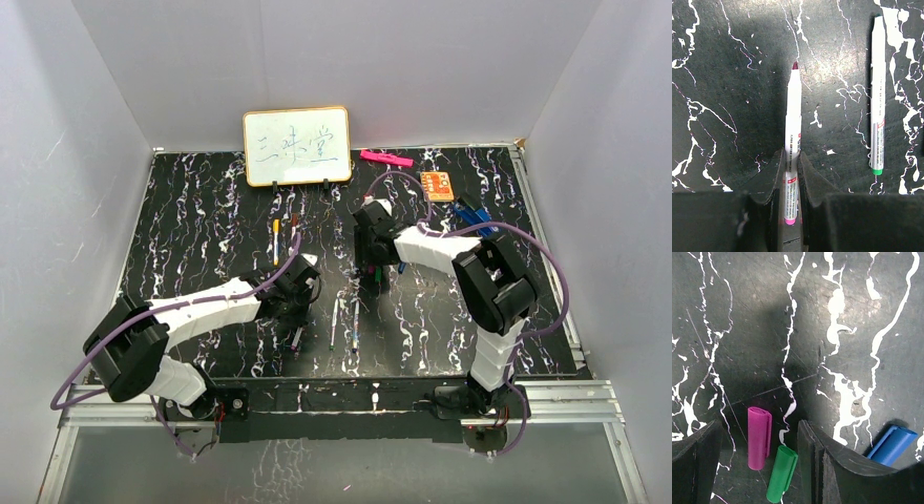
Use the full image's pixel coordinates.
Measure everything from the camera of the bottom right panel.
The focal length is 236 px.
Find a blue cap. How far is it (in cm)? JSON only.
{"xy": [892, 444], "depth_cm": 14.3}
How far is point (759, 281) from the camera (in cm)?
12.6
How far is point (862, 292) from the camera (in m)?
0.12
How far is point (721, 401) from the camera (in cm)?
15.0
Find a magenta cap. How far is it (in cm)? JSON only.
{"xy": [758, 437], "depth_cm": 14.6}
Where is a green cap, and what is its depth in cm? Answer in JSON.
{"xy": [781, 473], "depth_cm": 15.3}
